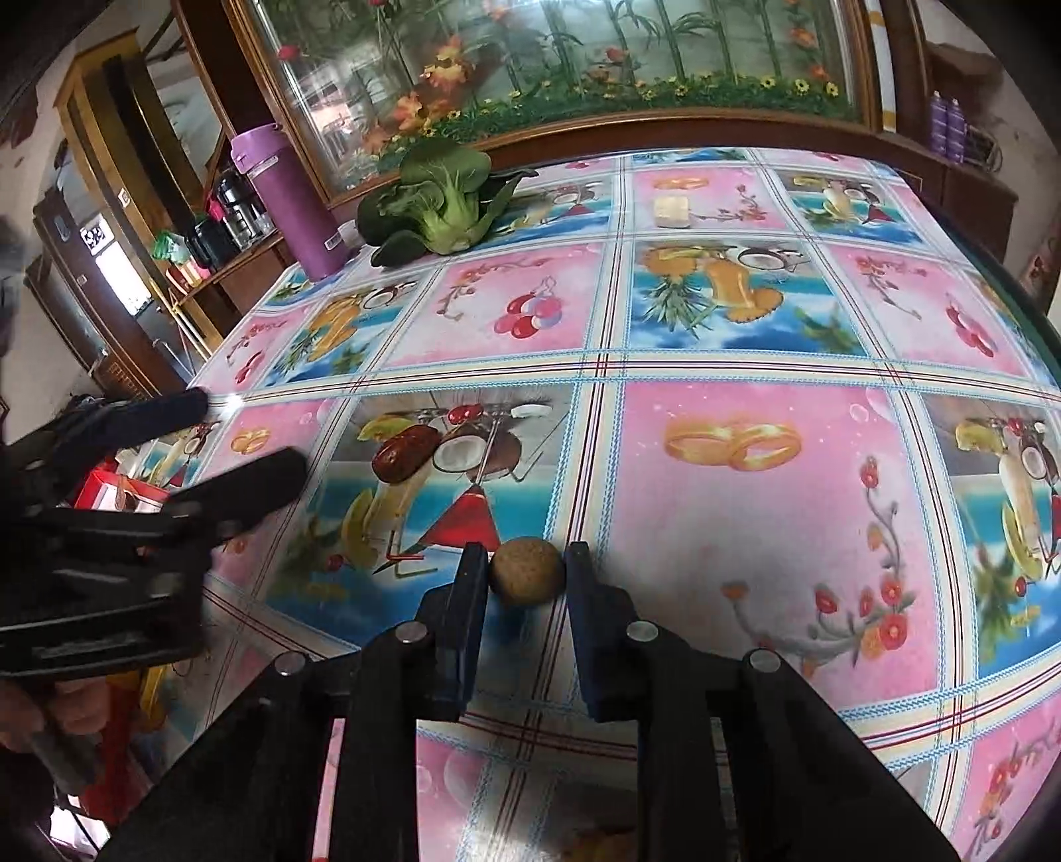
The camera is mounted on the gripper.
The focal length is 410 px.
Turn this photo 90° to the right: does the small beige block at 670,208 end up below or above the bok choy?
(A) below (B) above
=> A
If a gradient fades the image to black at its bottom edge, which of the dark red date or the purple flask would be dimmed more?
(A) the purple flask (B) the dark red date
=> B
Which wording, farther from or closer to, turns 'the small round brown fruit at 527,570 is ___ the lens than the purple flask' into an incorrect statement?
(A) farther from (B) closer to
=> A
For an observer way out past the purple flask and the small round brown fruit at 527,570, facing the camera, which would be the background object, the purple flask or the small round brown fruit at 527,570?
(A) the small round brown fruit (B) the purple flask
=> A
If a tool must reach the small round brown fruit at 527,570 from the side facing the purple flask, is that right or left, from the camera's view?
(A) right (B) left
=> B
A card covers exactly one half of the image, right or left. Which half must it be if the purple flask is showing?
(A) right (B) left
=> A
